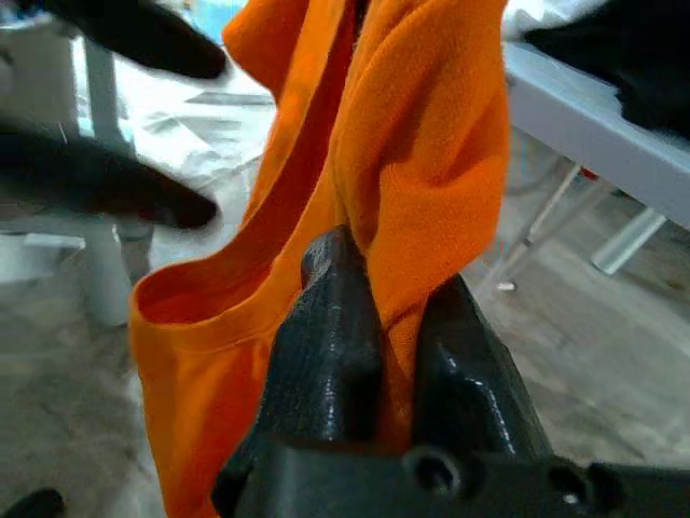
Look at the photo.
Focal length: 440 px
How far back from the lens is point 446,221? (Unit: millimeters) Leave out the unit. 61
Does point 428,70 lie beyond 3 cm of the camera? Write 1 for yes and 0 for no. 1
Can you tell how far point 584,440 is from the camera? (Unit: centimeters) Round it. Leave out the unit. 103
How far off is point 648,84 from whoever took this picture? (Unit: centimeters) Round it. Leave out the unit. 41
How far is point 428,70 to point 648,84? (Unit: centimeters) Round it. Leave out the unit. 46
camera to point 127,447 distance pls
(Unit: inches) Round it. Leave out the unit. 31
